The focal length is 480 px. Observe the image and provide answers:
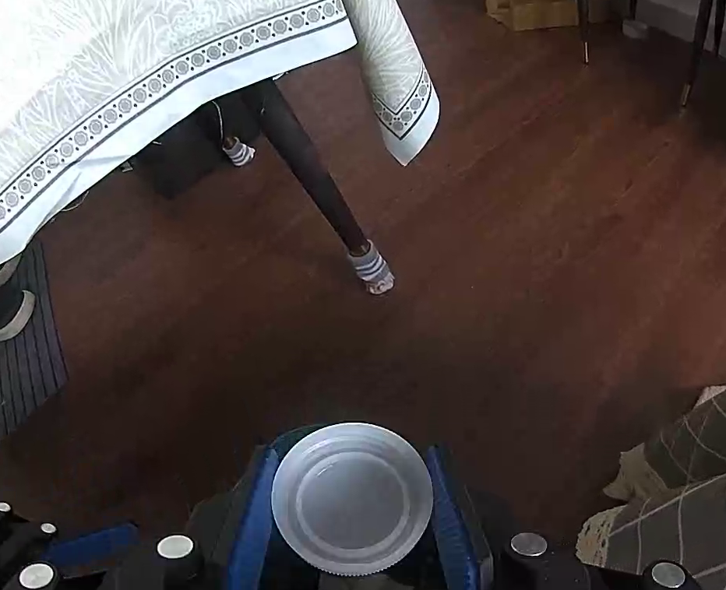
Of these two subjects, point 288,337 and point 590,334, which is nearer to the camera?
point 590,334

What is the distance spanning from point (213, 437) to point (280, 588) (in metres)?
0.285

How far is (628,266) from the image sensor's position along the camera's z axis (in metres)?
0.693

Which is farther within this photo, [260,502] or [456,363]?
[456,363]

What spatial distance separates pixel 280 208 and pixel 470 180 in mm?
376

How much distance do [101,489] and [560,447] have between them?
2.285ft

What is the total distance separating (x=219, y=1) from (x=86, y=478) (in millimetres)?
731

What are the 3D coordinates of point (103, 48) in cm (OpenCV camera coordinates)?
(-18.7, -18.5, 27.9)

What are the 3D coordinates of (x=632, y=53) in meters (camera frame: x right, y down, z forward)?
(0.783, -0.719, 1.104)

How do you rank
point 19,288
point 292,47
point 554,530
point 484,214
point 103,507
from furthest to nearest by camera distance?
point 19,288 → point 484,214 → point 103,507 → point 554,530 → point 292,47

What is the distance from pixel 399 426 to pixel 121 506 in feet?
1.475

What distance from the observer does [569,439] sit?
55.9cm

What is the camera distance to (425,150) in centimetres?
96.1

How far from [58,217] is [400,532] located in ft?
4.699

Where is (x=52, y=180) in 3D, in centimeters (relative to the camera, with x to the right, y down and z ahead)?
(-23.3, -9.1, 29.9)

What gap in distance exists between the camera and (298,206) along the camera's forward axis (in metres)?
0.934

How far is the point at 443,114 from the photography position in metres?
1.036

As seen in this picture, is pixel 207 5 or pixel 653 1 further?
pixel 653 1

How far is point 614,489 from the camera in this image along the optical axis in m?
0.491

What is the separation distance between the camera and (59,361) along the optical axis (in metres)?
0.832

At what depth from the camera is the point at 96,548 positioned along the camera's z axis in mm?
180

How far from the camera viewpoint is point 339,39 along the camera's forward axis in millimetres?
357

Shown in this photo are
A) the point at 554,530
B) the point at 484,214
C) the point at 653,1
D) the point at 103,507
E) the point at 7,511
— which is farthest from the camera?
the point at 653,1
